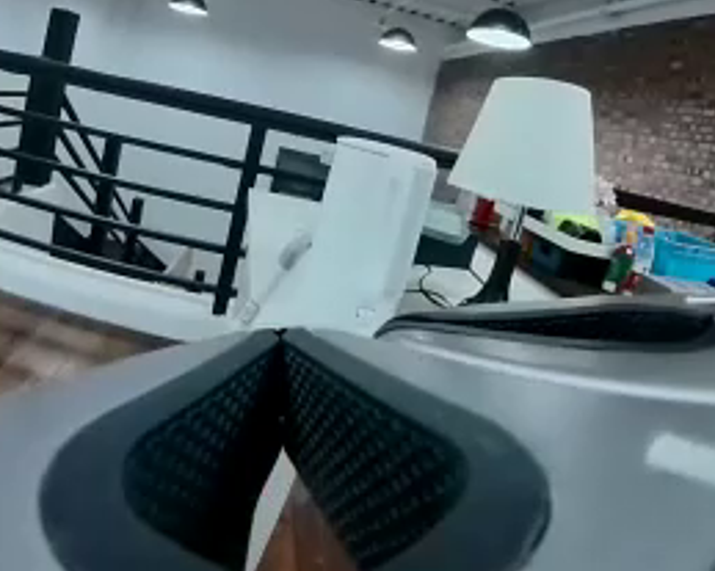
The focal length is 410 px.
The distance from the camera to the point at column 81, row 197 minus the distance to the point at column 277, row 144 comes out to -9 ft.
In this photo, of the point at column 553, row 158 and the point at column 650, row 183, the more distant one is the point at column 650, row 183.
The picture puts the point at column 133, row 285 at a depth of 5 ft.
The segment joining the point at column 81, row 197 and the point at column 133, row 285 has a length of 7 ft.
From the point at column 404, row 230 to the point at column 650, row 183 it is 11 ft.
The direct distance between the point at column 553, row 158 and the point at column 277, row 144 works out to 19 ft.
